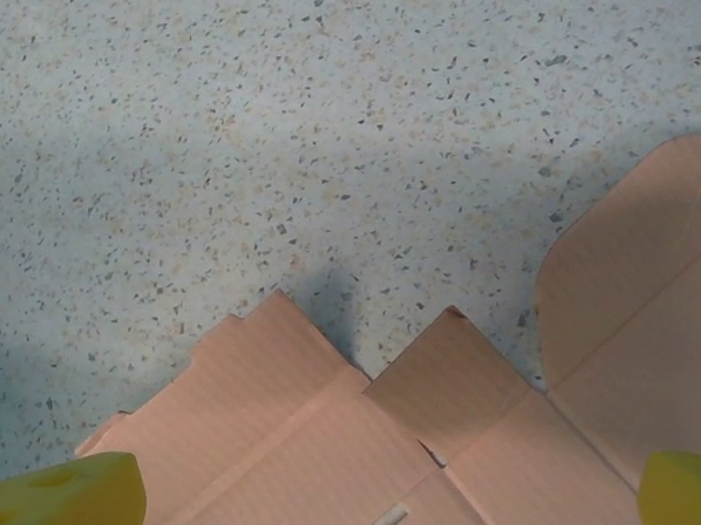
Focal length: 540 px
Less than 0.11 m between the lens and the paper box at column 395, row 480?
No.
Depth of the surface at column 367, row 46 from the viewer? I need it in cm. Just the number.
23
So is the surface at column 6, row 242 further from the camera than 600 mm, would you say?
No.
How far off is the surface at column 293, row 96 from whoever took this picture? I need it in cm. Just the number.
23
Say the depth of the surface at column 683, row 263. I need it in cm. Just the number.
16
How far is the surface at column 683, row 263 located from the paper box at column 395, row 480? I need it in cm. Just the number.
11
